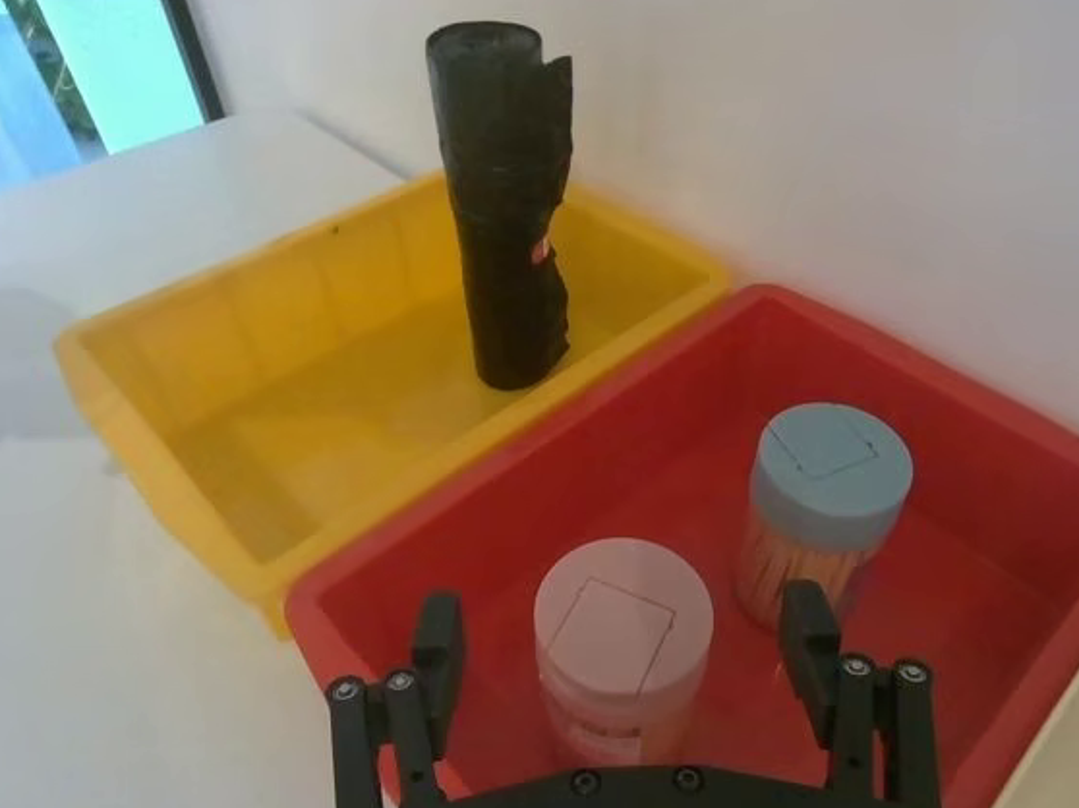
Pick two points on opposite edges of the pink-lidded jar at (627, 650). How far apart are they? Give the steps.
Actual span: about 4.6 cm
Opposite edges: (536, 650), (710, 650)
Span in pixels = 710 - 536 = 174 px
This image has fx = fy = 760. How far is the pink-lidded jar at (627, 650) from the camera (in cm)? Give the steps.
Distance from the camera = focal length * actual span / span in pixels = 760 * 4.6 / 174 = 20.1 cm
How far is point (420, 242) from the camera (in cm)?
43.1
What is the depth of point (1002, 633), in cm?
30.3
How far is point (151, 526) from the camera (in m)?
0.344
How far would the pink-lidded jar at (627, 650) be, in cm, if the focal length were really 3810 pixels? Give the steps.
Distance from the camera = focal length * actual span / span in pixels = 3810 * 4.6 / 174 = 100.7 cm
